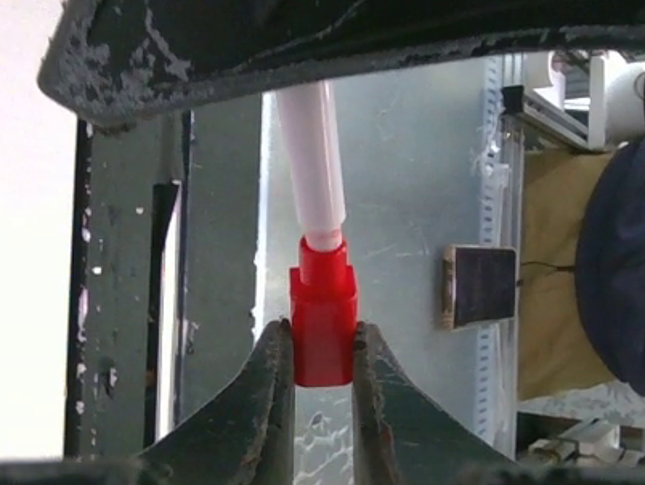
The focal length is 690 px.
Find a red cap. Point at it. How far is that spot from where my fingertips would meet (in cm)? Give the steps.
Where the fingertips would meet: at (325, 334), depth ≈ 14.9 cm
Red cap: at (321, 280), depth ≈ 12.9 cm
Ahead = object depth - fingertip depth = 12.9 - 14.9 = -2.0 cm
Right of the fingertips ≈ 0.0 cm
Down from the fingertips ≈ -1.2 cm
Straight-line distance = sqrt(ahead^2 + right^2 + down^2) = sqrt((-2.0)^2 + 0.0^2 + (-1.2)^2) = 2.3 cm
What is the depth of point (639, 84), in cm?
88.9
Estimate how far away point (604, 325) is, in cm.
86.1
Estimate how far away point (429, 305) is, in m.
0.61
